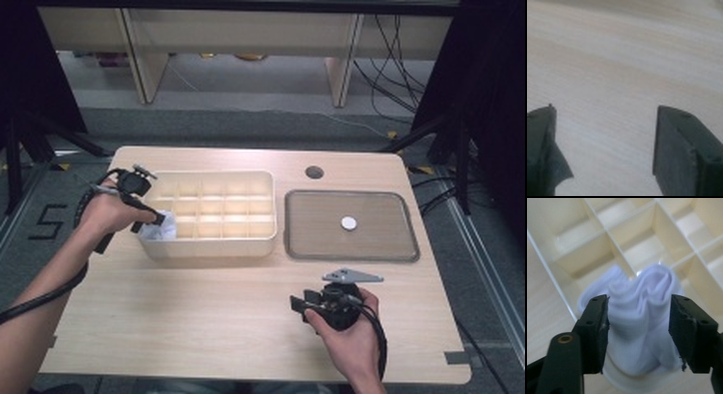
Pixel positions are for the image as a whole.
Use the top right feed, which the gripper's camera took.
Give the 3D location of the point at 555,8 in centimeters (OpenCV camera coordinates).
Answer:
(-4.8, -6.1, 23.2)

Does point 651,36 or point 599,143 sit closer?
point 599,143

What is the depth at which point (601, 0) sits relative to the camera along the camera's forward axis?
0.744ft

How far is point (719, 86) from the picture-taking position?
0.588 ft

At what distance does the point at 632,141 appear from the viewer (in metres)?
0.172

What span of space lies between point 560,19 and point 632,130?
9.8 centimetres

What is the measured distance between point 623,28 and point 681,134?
5.33 inches

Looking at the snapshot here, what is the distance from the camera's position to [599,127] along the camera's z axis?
0.589ft

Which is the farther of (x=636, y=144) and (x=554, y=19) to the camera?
(x=554, y=19)

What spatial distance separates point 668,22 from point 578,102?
71 mm

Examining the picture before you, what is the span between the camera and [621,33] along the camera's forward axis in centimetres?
20.9

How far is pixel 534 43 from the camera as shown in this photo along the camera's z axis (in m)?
0.220

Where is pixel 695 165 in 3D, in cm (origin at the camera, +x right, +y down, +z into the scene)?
(1.5, 1.5, 7.7)

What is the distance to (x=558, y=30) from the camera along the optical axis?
22.2cm

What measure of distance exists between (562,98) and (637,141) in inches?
2.06

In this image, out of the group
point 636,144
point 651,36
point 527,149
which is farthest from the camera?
point 651,36

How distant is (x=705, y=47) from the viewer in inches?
7.58

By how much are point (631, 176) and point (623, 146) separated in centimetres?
1.6

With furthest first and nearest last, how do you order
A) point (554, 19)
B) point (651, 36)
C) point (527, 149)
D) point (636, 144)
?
1. point (554, 19)
2. point (651, 36)
3. point (636, 144)
4. point (527, 149)

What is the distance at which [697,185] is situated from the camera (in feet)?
0.250

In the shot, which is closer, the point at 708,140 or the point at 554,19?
the point at 708,140

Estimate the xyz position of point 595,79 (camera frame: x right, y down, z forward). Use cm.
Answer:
(-1.8, -1.1, 19.6)
